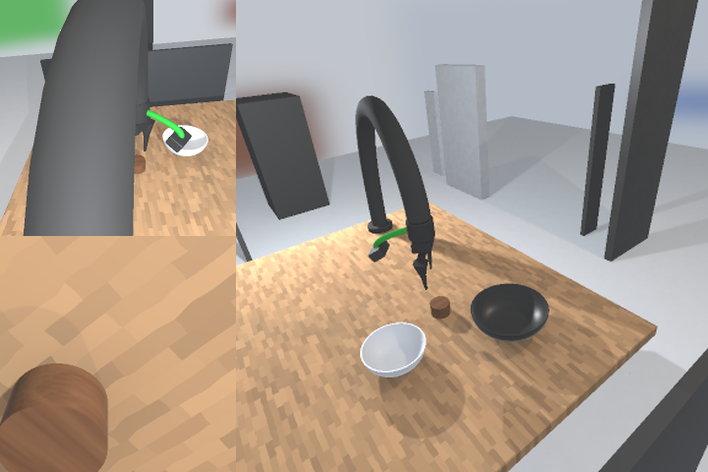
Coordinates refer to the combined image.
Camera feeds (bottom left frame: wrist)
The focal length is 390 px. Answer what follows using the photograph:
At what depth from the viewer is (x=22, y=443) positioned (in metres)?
0.170

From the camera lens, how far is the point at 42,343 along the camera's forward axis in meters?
0.181

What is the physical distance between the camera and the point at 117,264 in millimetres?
162

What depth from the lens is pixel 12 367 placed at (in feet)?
0.614

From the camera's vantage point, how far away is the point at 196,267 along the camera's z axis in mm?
163

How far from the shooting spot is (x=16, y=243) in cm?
15.7

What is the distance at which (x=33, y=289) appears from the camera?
0.547 feet
